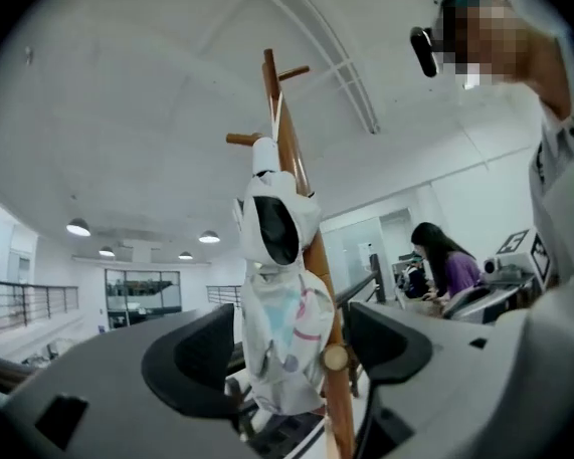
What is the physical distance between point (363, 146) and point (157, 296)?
876.5 centimetres

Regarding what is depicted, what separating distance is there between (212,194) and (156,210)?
1.830m

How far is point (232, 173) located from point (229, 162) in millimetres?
326

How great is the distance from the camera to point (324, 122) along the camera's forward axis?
2.403 metres

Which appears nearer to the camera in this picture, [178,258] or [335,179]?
[335,179]

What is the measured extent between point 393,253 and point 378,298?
295.0cm

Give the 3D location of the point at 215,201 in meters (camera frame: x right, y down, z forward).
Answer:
(-1.969, -0.778, 3.949)

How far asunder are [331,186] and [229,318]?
342.6 cm

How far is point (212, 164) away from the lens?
2856 millimetres

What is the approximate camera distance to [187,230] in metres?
4.937

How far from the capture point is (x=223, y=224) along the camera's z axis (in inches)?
202.36

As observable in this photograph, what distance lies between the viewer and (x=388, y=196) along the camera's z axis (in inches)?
94.04

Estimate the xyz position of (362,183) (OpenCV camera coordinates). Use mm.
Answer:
(1469, -912, 2708)

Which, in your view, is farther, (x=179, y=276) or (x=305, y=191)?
(x=179, y=276)

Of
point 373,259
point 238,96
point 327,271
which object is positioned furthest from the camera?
point 373,259

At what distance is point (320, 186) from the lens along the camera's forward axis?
10.965 ft

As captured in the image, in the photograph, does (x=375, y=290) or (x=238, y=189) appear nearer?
(x=375, y=290)

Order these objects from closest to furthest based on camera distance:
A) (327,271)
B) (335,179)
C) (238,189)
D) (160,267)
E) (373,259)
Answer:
(327,271) → (373,259) → (335,179) → (238,189) → (160,267)

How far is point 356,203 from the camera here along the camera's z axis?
283.0cm

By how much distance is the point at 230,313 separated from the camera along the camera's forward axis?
7.5 centimetres

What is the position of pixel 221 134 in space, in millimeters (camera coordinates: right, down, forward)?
(-1160, -1685, 2318)

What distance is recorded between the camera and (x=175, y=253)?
5.651 metres

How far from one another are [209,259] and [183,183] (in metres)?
4.665
